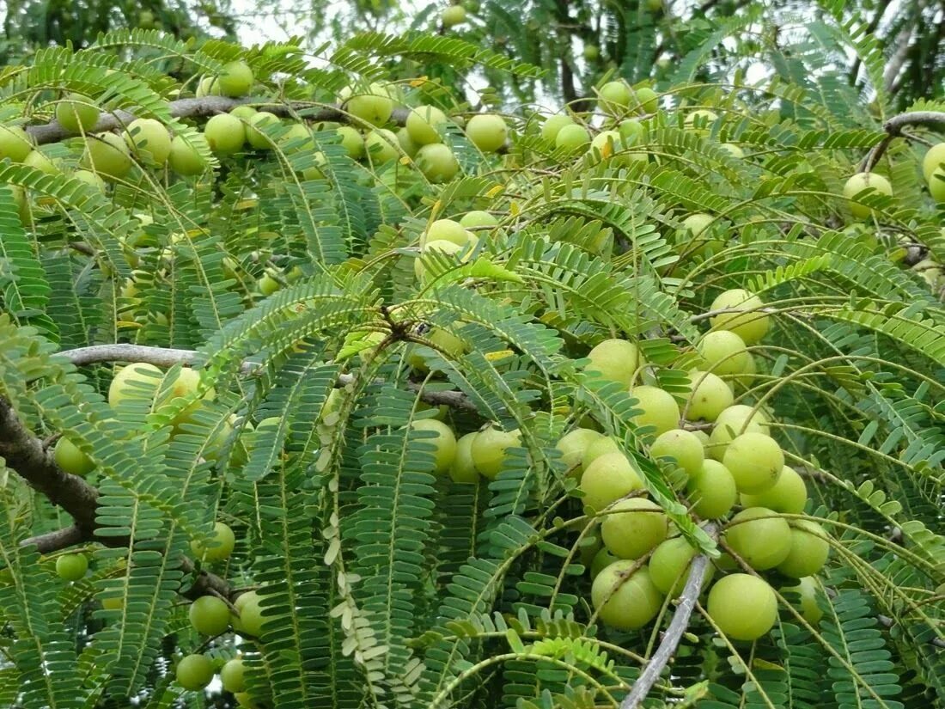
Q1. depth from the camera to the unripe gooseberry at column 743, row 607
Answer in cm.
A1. 82.1

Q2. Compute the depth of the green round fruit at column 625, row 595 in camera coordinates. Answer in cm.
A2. 84.6

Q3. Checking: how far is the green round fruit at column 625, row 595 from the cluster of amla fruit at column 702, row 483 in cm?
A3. 6.8

